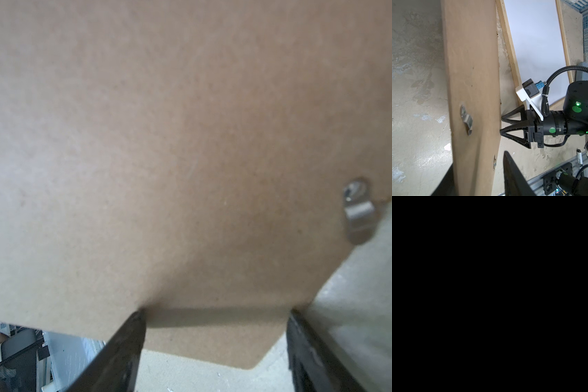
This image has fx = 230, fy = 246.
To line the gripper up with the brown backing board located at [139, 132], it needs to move 19 mm left.
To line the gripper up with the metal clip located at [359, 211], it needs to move 45 mm right.
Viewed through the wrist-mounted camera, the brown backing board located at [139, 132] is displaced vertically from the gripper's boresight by 74 mm up.
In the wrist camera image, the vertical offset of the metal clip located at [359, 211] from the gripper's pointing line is 51 mm up.
